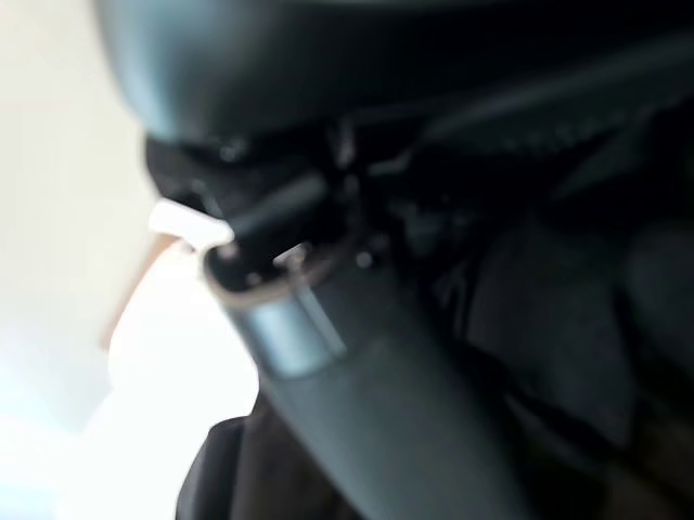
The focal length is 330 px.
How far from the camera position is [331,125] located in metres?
0.06

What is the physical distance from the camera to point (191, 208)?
2.83 inches

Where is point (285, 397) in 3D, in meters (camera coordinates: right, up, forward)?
(-0.014, -0.030, 0.076)

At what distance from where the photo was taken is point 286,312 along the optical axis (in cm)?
6.9

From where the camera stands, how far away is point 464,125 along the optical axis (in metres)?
0.06

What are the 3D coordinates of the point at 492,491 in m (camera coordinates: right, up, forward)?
(0.034, -0.051, 0.076)

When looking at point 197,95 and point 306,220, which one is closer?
point 197,95

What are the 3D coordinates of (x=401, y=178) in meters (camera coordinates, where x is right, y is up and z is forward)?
(0.013, 0.021, 0.076)

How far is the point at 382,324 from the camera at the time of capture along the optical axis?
7.1 cm

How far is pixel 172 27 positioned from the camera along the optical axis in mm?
43

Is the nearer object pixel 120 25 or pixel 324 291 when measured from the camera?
pixel 120 25

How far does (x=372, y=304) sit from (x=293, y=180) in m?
0.03

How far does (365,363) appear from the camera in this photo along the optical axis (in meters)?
0.07

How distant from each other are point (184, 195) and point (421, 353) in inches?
2.42

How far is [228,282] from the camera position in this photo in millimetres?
71

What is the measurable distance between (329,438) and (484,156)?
0.07 metres

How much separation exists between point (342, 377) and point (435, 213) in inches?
1.98

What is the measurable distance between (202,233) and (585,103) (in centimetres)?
8.4

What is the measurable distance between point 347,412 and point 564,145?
8.0 centimetres

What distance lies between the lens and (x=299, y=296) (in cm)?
6.8

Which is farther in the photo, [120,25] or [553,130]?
[553,130]
